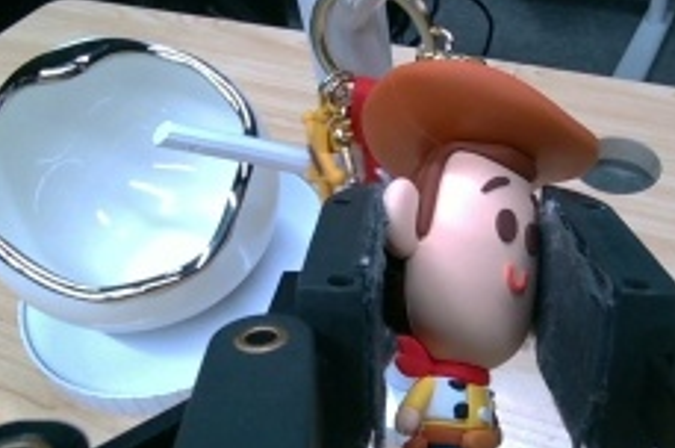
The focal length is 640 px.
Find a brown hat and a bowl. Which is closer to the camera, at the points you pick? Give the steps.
Brown hat: pixel (443, 101), depth ≈ 9.8 cm
Bowl: pixel (122, 225), depth ≈ 32.9 cm
Depths: 9.8 < 32.9
Closer to the camera: brown hat
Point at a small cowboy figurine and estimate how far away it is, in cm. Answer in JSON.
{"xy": [473, 140], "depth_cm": 10.3}
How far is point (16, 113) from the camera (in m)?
0.281
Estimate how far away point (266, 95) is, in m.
0.462
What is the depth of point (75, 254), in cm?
30.5
